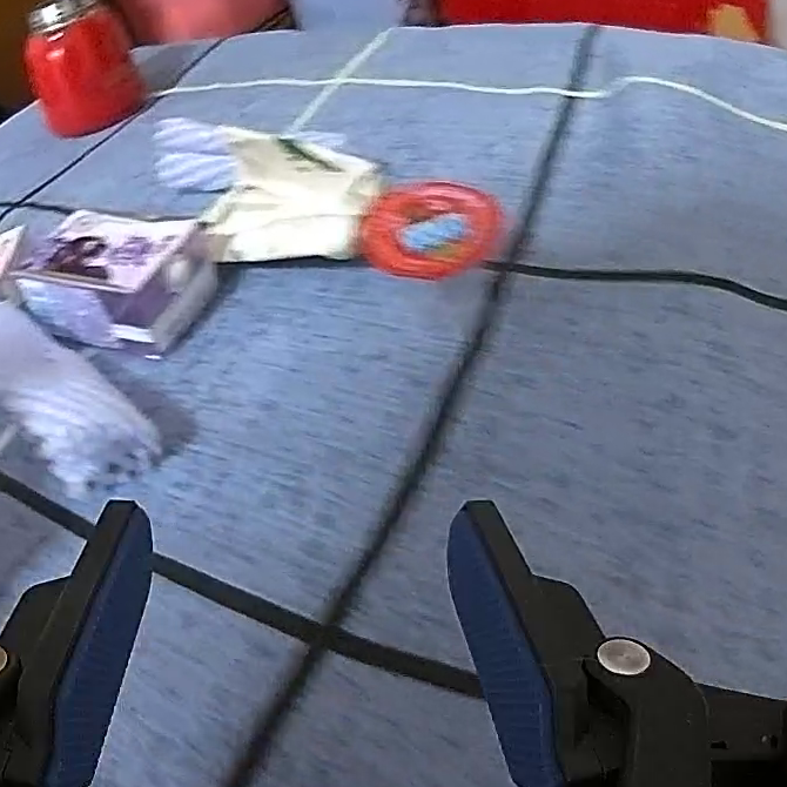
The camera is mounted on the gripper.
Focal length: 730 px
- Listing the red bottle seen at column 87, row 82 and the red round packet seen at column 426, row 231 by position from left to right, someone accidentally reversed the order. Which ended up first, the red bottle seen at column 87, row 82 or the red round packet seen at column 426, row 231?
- The red round packet
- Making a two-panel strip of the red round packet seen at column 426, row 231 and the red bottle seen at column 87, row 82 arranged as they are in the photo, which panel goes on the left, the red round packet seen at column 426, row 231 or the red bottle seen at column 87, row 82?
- The red bottle
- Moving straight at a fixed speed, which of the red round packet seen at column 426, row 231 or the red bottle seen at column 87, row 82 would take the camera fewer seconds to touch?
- The red round packet
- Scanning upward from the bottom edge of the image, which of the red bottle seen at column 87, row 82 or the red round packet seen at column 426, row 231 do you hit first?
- The red round packet
